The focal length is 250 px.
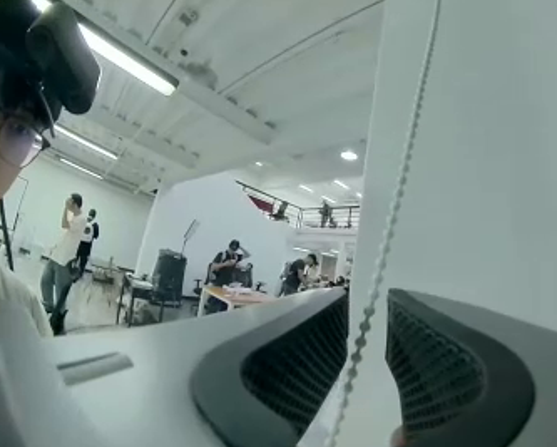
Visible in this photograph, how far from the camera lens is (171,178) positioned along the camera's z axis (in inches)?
160.10

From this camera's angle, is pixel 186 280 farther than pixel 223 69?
Yes

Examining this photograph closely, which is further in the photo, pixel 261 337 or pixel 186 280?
pixel 186 280

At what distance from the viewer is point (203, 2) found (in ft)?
3.708

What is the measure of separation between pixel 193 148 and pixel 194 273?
2.099m

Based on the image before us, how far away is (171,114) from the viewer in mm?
2493

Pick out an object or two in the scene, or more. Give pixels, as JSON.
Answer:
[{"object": "chain", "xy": [398, 193]}]

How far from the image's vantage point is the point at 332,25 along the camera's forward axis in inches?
40.99

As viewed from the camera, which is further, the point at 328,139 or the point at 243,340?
the point at 328,139

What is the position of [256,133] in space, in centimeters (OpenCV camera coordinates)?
(-21.9, -77.9, 220.8)

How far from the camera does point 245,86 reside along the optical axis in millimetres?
1771

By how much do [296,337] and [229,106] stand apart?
2207 mm

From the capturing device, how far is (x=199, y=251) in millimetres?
4367

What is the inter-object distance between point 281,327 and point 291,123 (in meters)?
2.195

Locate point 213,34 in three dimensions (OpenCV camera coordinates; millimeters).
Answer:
(-481, -1101, 1347)

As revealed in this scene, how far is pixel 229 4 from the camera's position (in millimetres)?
1099

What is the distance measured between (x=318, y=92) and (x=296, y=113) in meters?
0.346

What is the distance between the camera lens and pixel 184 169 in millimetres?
3689
